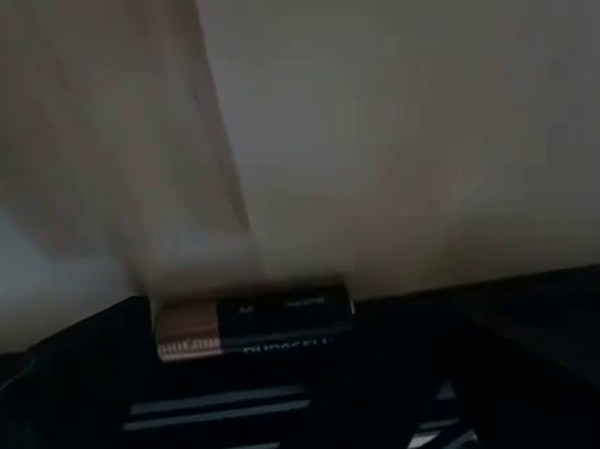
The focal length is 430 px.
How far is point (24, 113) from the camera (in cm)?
6.7
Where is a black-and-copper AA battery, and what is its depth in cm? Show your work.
Pixel: (294, 320)
Edges: (156, 336), (353, 312)
Apparent span = √((353 - 156)² + (336 - 312)²) = 198 px
Physical span ≈ 4.7 cm
Distance from the camera = focal length · physical span / apparent span = 430 · 4.7 / 198 = 10.2 cm
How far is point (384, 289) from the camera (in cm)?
11.5
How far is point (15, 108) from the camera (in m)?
0.066
